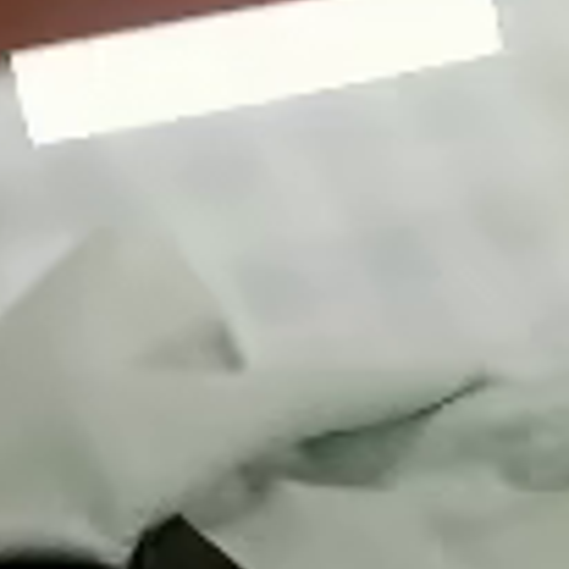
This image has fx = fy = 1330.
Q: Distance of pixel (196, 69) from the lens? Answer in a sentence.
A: Measured from the camera, pixel (196, 69) is 30 inches away.
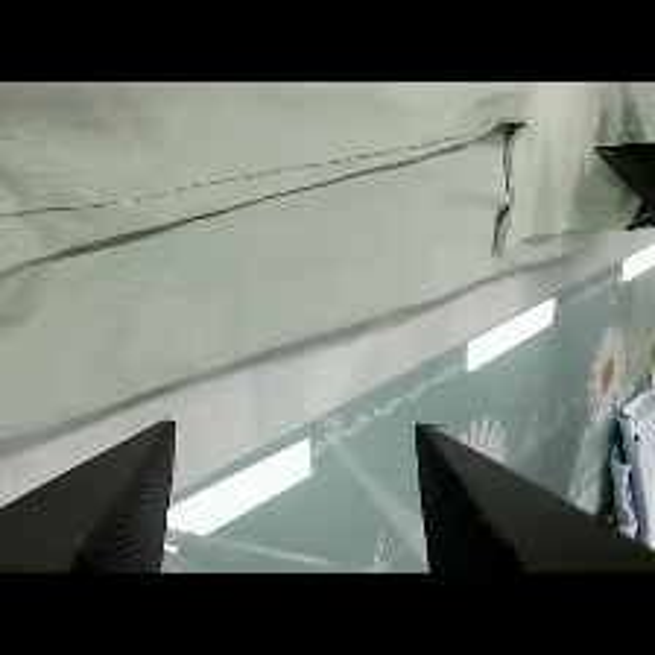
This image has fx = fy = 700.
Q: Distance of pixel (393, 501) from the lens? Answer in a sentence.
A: Measured from the camera, pixel (393, 501) is 19 inches away.
